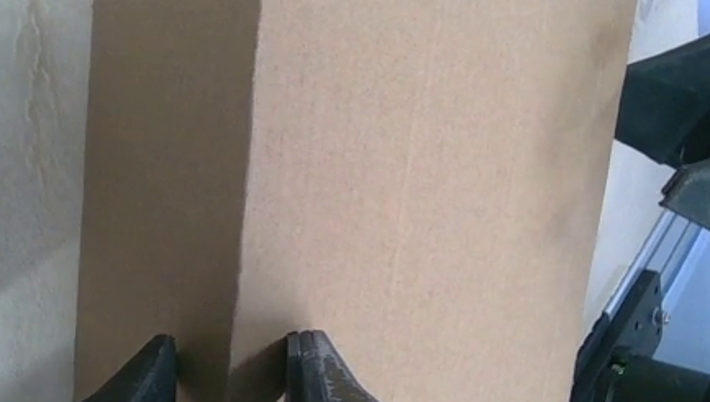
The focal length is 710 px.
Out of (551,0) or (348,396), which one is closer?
(348,396)

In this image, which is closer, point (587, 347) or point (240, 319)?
point (240, 319)

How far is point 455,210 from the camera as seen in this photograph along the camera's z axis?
0.618 ft

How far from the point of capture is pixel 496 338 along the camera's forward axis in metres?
0.221

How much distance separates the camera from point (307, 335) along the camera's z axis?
0.461ft

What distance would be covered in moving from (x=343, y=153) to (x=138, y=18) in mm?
53

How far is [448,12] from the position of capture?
17.2 centimetres

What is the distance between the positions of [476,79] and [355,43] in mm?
51

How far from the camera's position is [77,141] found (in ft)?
0.544

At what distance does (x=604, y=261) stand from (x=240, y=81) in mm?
398

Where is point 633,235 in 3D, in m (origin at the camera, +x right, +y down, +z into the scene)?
(0.192, 0.024, 0.513)

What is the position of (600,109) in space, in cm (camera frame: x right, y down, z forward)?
(8.5, -3.2, 25.8)

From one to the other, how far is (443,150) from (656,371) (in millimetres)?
346

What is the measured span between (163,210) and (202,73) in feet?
0.099

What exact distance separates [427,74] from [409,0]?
1.8 centimetres

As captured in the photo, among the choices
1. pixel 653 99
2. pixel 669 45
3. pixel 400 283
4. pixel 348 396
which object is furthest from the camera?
pixel 669 45

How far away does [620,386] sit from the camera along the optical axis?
45.8 cm

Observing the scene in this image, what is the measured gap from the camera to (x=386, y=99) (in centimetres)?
15.8

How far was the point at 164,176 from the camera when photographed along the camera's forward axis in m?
0.143

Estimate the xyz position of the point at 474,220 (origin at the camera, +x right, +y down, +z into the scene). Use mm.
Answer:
(32, 5, 198)

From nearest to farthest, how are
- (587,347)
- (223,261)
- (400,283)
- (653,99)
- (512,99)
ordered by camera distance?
1. (223,261)
2. (400,283)
3. (512,99)
4. (653,99)
5. (587,347)

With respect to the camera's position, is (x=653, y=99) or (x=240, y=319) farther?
(x=653, y=99)

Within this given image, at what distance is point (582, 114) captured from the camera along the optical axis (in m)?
0.246
